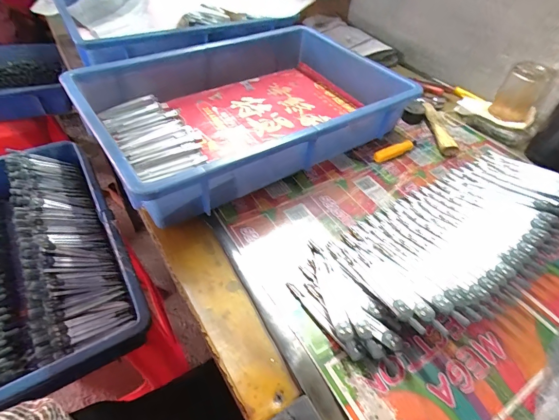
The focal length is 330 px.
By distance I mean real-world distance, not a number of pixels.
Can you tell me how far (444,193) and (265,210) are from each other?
0.236 metres

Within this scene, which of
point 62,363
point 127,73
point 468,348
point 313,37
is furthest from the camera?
point 313,37

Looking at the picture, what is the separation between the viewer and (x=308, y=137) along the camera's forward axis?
392 mm

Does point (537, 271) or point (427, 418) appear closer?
point (427, 418)

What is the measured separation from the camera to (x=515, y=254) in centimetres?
34.4

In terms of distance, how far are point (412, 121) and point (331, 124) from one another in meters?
0.234

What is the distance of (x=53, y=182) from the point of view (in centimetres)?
57.6

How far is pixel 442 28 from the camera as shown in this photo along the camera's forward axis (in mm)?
650

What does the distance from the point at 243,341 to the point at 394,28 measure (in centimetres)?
72.4

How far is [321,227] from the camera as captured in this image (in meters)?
0.390

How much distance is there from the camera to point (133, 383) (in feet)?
1.990

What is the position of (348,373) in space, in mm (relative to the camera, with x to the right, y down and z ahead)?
(59, 139, 284)

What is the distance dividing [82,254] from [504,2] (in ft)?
2.523

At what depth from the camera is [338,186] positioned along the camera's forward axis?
0.447 m

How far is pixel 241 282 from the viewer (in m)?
0.340

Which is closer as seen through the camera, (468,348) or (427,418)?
(427,418)

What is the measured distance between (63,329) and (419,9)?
814 mm

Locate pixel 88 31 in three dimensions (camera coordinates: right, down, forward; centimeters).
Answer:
(-42.7, -39.9, 74.6)

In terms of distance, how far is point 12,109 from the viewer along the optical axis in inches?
28.52

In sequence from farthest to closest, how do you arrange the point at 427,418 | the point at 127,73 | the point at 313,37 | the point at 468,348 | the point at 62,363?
the point at 313,37 → the point at 127,73 → the point at 62,363 → the point at 468,348 → the point at 427,418

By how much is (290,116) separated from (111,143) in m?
0.291

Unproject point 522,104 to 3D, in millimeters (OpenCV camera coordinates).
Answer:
(394, -171, 540)

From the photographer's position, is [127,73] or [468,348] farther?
[127,73]
